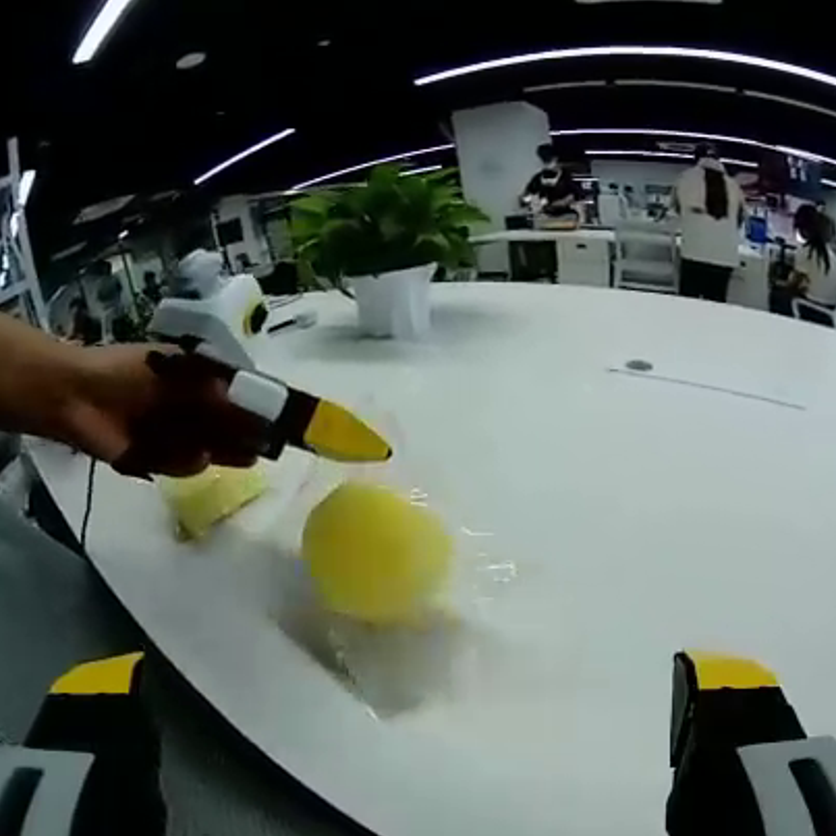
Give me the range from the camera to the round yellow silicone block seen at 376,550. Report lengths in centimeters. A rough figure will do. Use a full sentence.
Measured from the camera, the round yellow silicone block seen at 376,550 is 23 centimeters away.

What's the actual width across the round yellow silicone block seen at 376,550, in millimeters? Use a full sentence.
Width-wise, the round yellow silicone block seen at 376,550 comes in at 86 millimeters.

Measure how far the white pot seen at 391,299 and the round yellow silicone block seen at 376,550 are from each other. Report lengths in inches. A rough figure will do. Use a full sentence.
The estimated distance from the round yellow silicone block seen at 376,550 to the white pot seen at 391,299 is 24 inches.

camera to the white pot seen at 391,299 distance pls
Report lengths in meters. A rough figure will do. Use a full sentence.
The white pot seen at 391,299 appears at a camera distance of 0.74 meters.

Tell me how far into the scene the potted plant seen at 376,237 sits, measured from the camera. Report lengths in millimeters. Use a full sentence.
The z-distance from the camera to the potted plant seen at 376,237 is 670 millimeters.

